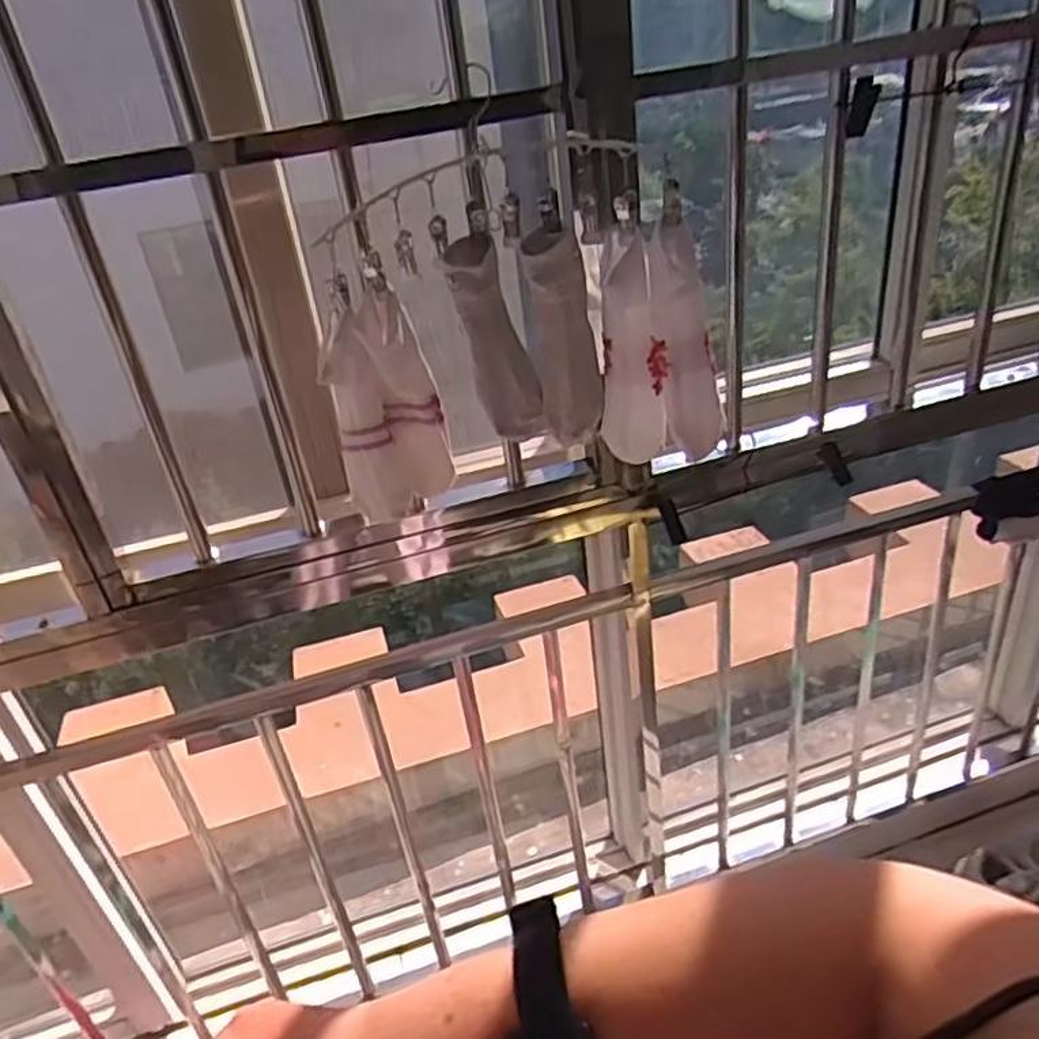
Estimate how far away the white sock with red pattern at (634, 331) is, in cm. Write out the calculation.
Endpoints: (635, 226), (635, 466)
True size ≈ 24.5 cm
Size in the image = 466 − 226 = 240 px
Focal length ≈ 810 px
Distance = focal length × true size / size in the image = 810 × 24.5 / 240 = 82.7 cm
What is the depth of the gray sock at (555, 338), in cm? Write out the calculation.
Endpoints: (541, 228), (576, 445)
True size ≈ 22.7 cm
Size in the image = √((576 − 541)² + (445 − 228)²) = 220 px
Distance = focal length × true size / size in the image = 810 × 22.7 / 220 = 83.6 cm
